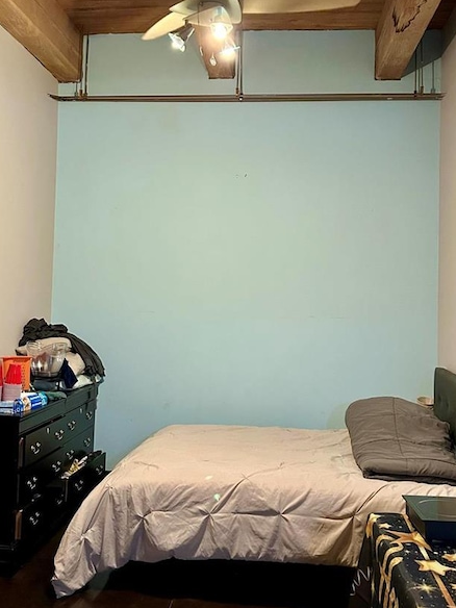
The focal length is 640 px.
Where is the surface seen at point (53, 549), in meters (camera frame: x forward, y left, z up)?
(3.68, 0.98, -1.37)

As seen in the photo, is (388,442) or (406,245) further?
(406,245)

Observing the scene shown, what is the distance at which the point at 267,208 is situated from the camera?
4.79m

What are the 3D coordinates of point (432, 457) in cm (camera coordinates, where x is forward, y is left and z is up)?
(329, -103, -77)

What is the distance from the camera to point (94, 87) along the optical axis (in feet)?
16.1

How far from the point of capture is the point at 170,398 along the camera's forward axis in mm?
4861

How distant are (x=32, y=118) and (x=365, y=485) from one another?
10.7ft

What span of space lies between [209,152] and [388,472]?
272 centimetres

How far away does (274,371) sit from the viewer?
479cm

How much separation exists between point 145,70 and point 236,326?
2.09 meters

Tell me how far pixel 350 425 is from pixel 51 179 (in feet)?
9.29

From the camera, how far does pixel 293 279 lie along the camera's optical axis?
15.7ft

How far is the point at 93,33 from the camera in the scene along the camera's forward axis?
16.0 feet

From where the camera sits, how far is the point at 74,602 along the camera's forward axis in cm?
307

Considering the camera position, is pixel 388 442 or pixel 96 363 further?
pixel 96 363

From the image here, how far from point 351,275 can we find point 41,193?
237 centimetres

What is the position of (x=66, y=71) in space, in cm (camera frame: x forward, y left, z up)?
(470, 122, 175)

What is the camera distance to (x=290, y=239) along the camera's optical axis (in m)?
4.78

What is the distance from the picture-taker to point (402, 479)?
318 centimetres

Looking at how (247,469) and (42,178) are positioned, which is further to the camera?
(42,178)

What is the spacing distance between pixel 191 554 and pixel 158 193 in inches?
106
